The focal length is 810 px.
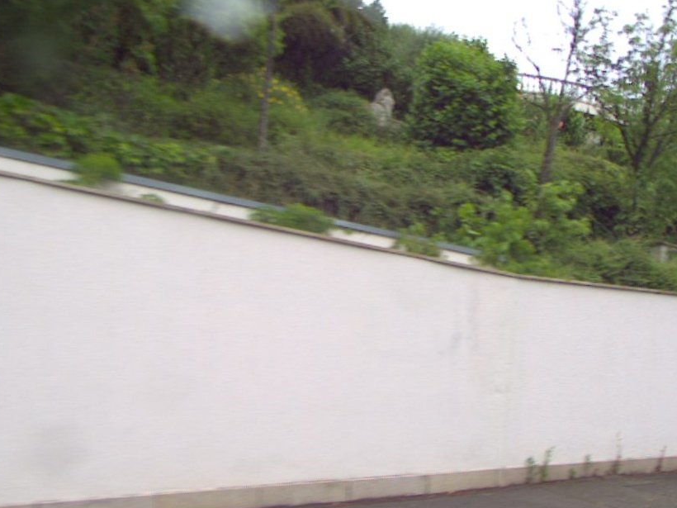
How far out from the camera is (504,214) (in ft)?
35.6

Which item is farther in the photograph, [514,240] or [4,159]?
[514,240]

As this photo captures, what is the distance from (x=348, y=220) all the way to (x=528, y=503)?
13.5 ft

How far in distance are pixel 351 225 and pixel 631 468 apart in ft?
15.7

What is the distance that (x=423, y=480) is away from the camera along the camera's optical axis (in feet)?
27.1

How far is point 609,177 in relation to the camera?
14960 millimetres

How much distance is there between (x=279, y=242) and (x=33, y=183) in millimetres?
2246

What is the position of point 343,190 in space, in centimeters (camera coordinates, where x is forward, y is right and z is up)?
(1025, 4, 74)

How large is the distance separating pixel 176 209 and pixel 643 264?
6.86m

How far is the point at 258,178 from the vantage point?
31.9 ft

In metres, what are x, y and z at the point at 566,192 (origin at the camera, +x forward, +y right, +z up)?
(11.14, 3.01, 0.76)

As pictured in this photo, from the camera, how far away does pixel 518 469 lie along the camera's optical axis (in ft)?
30.1

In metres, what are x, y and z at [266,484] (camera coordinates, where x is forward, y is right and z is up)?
(7.25, -0.66, -2.02)

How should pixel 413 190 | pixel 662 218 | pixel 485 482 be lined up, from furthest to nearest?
pixel 662 218, pixel 413 190, pixel 485 482

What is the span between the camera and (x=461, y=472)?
8.61 m

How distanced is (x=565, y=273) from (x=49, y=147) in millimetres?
6147

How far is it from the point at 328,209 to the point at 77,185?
4.20 m

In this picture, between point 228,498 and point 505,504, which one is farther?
point 505,504

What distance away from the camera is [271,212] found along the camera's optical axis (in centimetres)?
831

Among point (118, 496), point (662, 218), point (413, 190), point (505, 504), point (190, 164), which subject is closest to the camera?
point (118, 496)

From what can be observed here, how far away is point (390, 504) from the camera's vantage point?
7.89 meters

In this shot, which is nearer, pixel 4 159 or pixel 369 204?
pixel 4 159

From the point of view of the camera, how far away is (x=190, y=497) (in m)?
6.78
